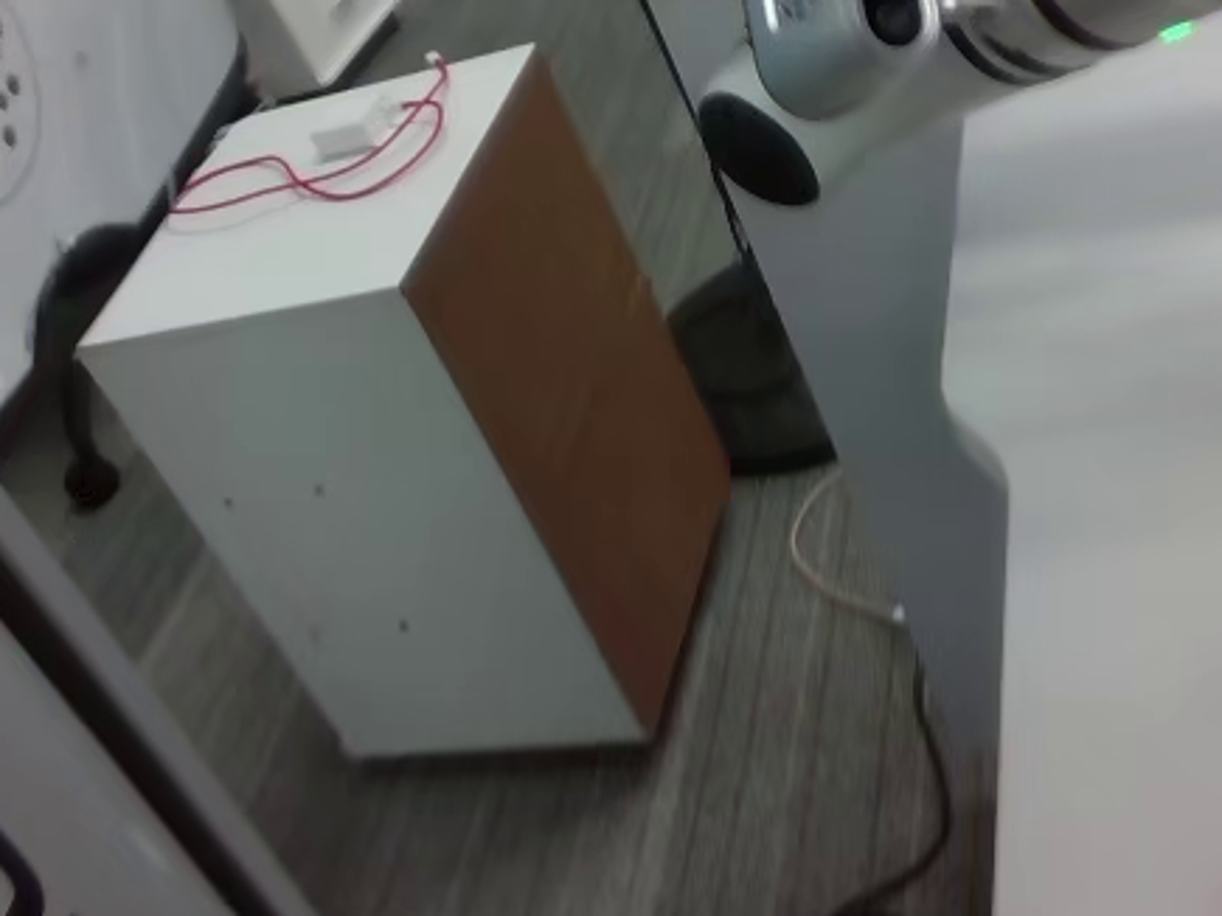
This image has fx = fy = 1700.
What's the z-distance of the wood-sided cabinet from the camera?
[1] 190.9 inches
[2] 47.2 inches
[3] 383.7 inches
[4] 94.9 inches
2
Estimate the wood-sided cabinet's real width, not how big it looks in the image.
[1] 17.3 inches
[2] 9.5 inches
1
how long is the wood-sided cabinet
[1] 44.0 inches
[2] 78.6 inches
[3] 24.7 inches
3
